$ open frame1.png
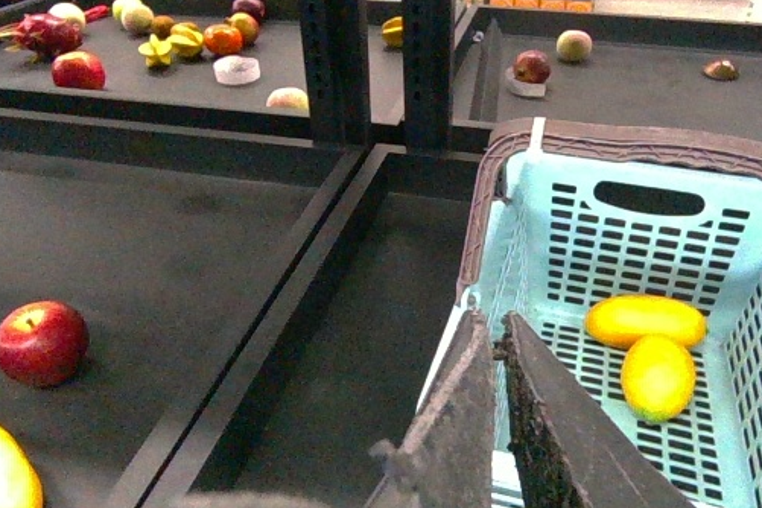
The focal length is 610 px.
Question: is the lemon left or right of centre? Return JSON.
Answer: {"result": "right"}

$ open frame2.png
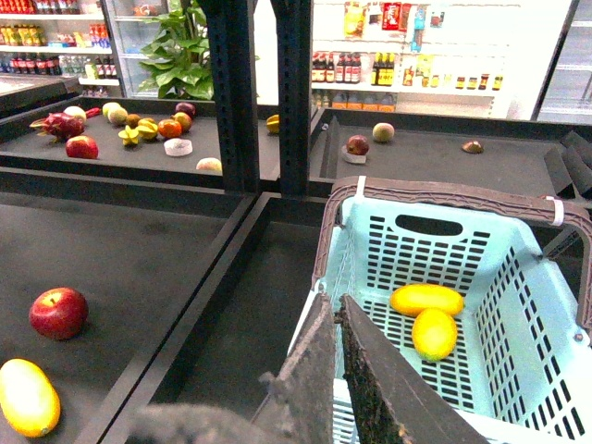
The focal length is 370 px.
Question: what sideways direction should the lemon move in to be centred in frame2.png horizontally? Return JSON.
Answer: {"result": "left"}

